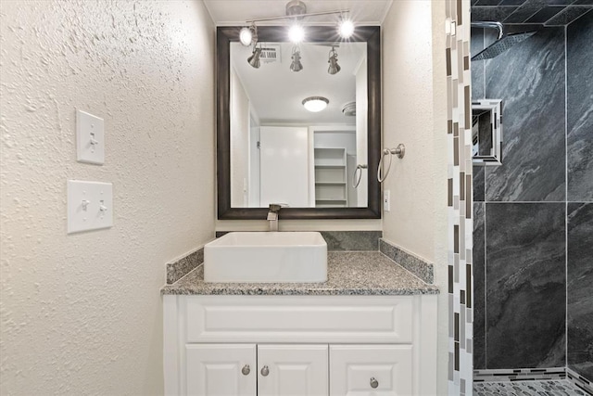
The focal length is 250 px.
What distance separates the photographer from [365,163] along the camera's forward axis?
1465 millimetres

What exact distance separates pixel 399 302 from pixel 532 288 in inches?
49.2

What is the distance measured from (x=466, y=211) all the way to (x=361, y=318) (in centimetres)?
52

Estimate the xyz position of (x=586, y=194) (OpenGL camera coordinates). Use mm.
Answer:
(1704, 22, -1492)

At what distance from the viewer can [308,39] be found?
1.45 meters

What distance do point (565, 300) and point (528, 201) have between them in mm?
644

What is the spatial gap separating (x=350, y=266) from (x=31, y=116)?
1.13 metres

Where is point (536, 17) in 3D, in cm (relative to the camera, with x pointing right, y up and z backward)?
(140, 105, -147)

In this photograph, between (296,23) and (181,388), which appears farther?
(296,23)

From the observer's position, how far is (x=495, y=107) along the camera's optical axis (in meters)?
1.53

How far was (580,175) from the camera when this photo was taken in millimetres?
1501

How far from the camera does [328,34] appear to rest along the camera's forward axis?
57.0 inches

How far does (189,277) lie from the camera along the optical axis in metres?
1.02

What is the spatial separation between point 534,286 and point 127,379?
210cm

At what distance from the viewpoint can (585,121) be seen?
1.47 m

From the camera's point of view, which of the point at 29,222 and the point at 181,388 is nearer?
the point at 29,222

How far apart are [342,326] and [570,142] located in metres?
1.78

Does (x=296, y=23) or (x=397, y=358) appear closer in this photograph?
(x=397, y=358)

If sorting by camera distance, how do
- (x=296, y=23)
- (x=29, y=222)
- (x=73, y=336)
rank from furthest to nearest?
1. (x=296, y=23)
2. (x=73, y=336)
3. (x=29, y=222)

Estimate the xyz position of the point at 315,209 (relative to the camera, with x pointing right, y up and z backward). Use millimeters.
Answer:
(111, -65, -1482)

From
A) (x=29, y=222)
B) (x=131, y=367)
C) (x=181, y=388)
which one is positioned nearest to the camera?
(x=29, y=222)

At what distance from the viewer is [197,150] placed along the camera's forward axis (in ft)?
3.99

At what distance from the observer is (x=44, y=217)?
1.57 feet
